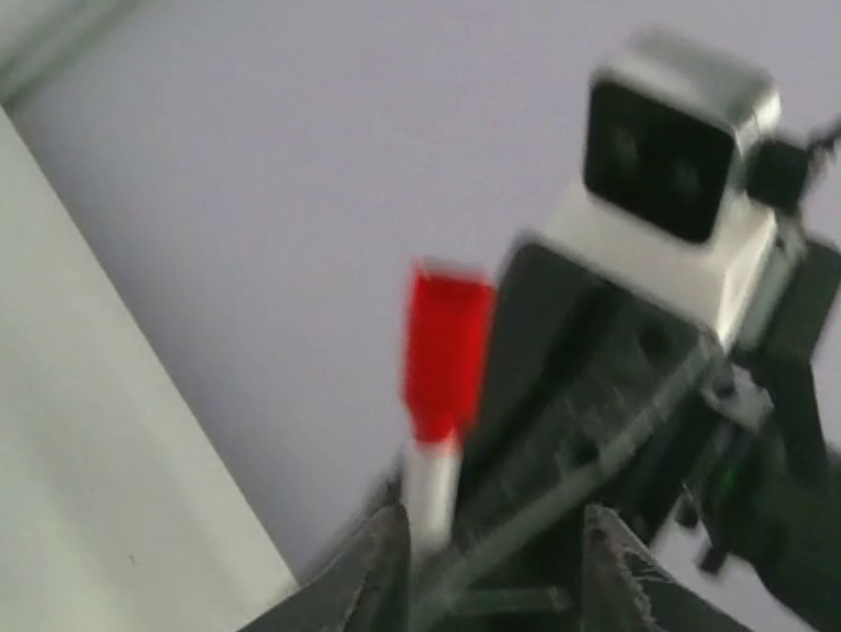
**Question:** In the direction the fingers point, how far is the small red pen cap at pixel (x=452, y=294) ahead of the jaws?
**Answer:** 22 millimetres

